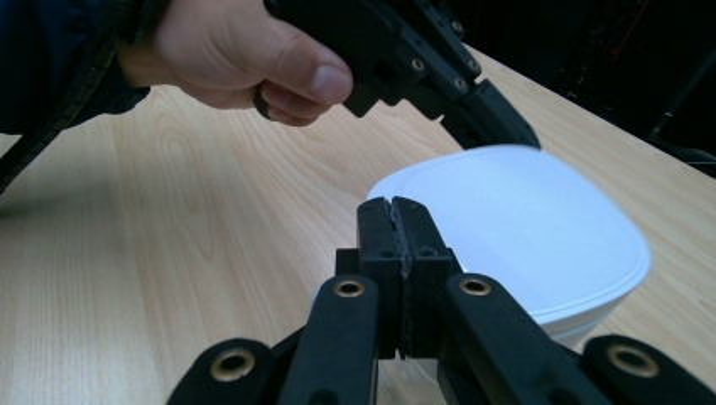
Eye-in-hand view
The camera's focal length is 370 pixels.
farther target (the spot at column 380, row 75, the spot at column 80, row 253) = The spot at column 80, row 253
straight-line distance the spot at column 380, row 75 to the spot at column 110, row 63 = 0.144 metres
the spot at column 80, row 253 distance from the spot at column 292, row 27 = 0.206 metres
